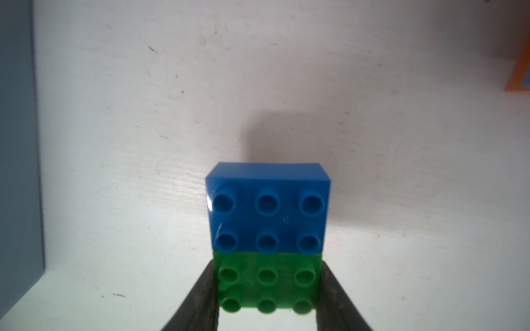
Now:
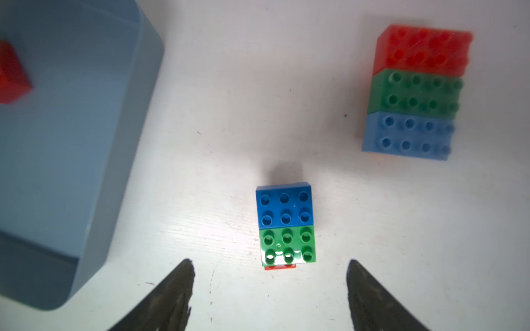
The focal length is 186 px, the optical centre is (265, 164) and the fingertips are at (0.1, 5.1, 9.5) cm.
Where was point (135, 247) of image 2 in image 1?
[84, 251]
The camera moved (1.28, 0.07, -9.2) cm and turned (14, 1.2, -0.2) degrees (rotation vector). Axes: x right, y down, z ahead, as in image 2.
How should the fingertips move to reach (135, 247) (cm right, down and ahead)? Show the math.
In image 1: (84, 251)
Lens distortion: small
Without the rotation = (84, 251) rotated by (-14, -1.2, 0.2) degrees = (44, 317)
Parallax in x = 44 - 135 = -91 px
Pixels from centre = 44 - 265 = -221 px
Depth = (focal length * move right - pixels from centre * move ahead) / parallax = (186 * 1.28 - (-221) * (-9.2)) / (-91) = (238.08 - 2033.2) / (-91) = -1795.12 / (-91) = 19.7 cm
Right of the camera: about -13.9 cm
Down from the camera: about 8.3 cm
From the fingertips = (right, down, depth) - fingertips = (-13.9, 8.3, 19.7) - (0.1, 5.1, 9.5) = (-14.0, 3.2, 10.2) cm
Is that point where the fingertips would close? no
